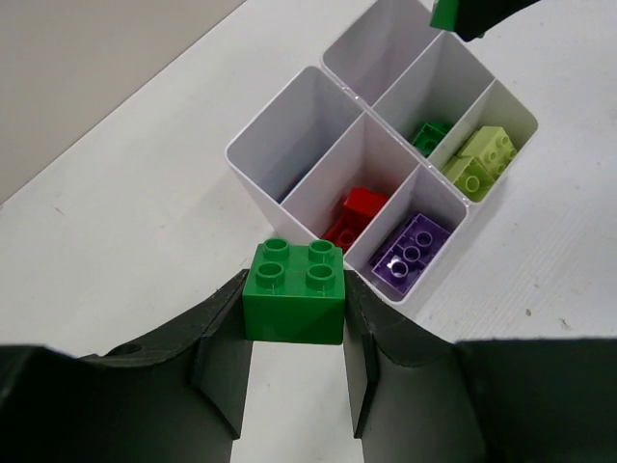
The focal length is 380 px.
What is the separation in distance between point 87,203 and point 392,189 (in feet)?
1.088

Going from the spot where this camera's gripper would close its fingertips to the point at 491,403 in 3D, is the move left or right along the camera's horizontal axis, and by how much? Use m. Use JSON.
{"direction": "right", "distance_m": 0.021}

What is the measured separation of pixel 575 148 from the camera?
0.355 meters

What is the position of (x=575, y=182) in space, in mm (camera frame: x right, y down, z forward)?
(242, -50, 342)

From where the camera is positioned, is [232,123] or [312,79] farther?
[232,123]

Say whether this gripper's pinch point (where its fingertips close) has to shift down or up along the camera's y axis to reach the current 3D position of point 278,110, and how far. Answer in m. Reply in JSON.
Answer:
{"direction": "up", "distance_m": 0.105}

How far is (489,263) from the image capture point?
1.074 ft

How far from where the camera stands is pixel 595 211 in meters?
0.330

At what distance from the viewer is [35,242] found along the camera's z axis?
40.6cm

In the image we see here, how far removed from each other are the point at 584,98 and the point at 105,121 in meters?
0.530

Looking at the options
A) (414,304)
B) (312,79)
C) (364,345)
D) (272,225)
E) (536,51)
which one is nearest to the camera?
(364,345)

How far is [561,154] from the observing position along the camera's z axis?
35.4cm

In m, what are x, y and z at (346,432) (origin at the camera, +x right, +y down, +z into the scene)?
(0.028, 0.155, 0.296)

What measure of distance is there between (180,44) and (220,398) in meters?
0.492

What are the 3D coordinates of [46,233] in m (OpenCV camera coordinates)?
(-0.289, -0.003, 0.408)

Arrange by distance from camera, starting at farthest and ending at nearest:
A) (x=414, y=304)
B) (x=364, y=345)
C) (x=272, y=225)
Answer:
(x=272, y=225) → (x=414, y=304) → (x=364, y=345)

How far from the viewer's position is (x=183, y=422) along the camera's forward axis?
68mm

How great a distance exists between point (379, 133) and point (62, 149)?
1.263 feet

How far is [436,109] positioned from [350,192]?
131 millimetres

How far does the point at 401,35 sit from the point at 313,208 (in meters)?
0.167

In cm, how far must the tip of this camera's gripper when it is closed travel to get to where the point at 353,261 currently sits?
13.0

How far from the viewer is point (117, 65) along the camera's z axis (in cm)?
42.8

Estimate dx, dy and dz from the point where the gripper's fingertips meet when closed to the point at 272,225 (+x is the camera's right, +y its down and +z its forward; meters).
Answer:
(-0.030, -0.027, 0.196)

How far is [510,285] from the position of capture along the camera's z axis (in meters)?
0.318

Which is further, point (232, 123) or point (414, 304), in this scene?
point (232, 123)

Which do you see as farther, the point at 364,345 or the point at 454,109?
the point at 454,109

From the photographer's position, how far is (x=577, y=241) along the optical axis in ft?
1.060
